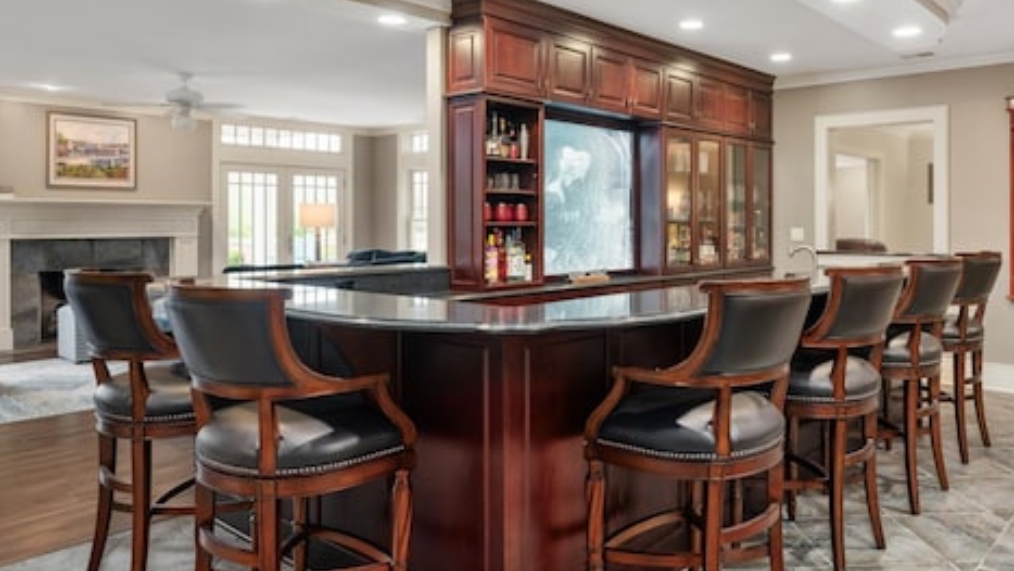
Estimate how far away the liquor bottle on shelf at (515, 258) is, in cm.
456.6
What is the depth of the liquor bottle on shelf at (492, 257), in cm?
437.9
